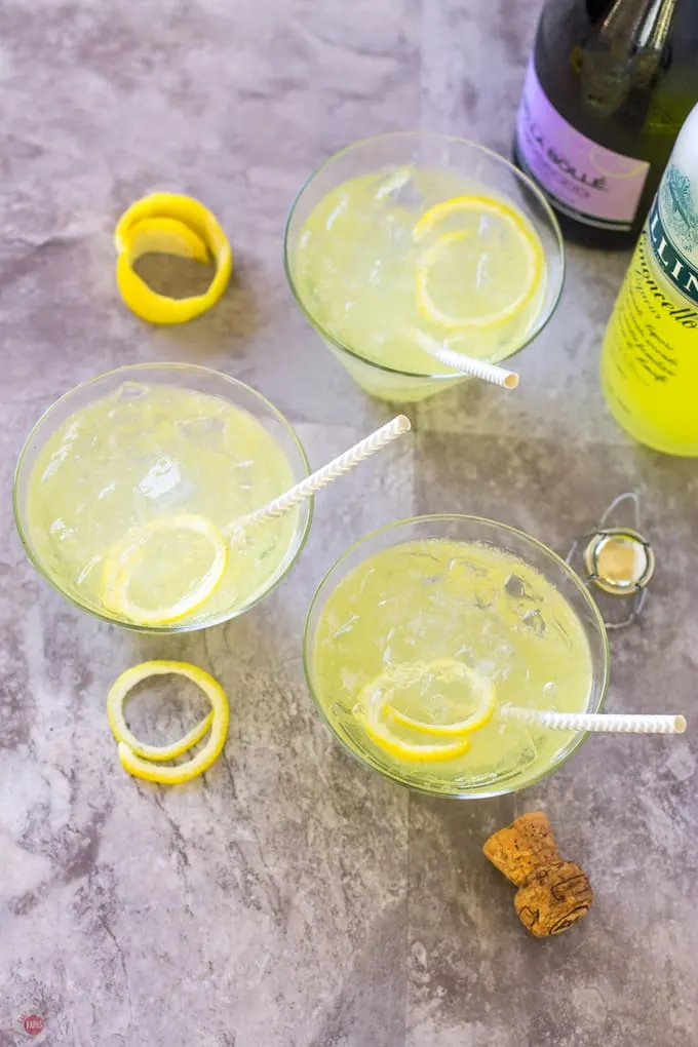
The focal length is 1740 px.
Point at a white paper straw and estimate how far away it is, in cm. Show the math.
Location: (327, 473)
Edge pixels: (229, 530), (410, 421)
Size in pixels = √((410 − 229)² + (530 − 421)²) = 211 px
Physical size ≈ 7.1 cm
Depth = focal length × physical size ÷ size in pixels = 1740 × 7.1 ÷ 211 = 58.5 cm
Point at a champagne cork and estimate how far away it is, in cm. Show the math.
Location: (540, 876)
Edge pixels: (511, 824), (569, 927)
Size in pixels = √((569 − 511)² + (927 − 824)²) = 118 px
Physical size ≈ 4.3 cm
Depth = focal length × physical size ÷ size in pixels = 1740 × 4.3 ÷ 118 = 63.4 cm
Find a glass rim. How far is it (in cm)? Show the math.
Location: (505, 530)
Edge pixels: (332, 566), (583, 741)
Size in pixels = √((583 − 332)² + (741 − 566)²) = 306 px
Physical size ≈ 11.1 cm
Depth = focal length × physical size ÷ size in pixels = 1740 × 11.1 ÷ 306 = 63.1 cm
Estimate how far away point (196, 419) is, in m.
0.668
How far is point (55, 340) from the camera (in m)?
0.711
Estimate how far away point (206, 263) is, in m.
0.731
